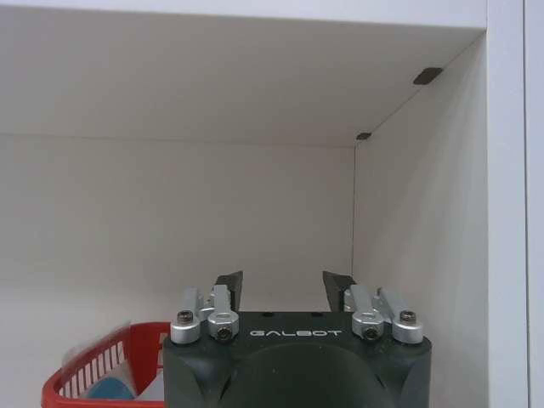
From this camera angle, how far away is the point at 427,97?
220 millimetres

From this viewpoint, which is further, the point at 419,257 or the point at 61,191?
the point at 61,191

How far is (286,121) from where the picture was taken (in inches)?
12.26

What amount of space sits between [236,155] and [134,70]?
18.6 cm

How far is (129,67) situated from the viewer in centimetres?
21.5

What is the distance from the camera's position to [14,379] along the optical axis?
1.224 ft

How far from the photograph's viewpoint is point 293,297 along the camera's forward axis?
15.16 inches

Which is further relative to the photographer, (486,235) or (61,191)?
(61,191)

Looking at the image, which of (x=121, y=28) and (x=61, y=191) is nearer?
(x=121, y=28)

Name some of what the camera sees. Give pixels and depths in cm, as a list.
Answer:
- red basket [94,374]: 28.3 cm

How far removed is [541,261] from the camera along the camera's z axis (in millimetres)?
154

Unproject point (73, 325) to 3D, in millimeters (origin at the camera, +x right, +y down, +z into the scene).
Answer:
(-222, 137, 378)

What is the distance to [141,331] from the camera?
0.356m

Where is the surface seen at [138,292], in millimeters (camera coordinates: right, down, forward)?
(-149, 99, 382)

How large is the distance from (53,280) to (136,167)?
16.3 centimetres

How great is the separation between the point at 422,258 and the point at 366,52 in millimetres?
134

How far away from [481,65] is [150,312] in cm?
37.7

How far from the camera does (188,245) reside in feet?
1.271
